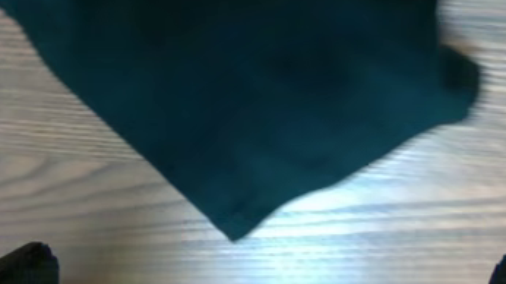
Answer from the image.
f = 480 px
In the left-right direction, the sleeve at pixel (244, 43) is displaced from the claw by 1.3cm to the left.
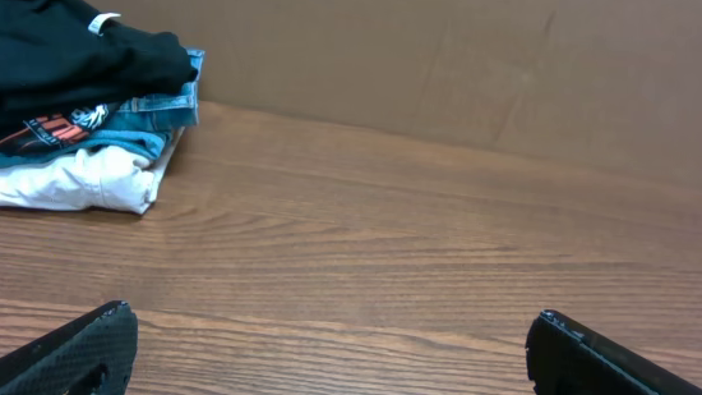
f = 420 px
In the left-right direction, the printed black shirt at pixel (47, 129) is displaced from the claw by 22.6cm to the left.
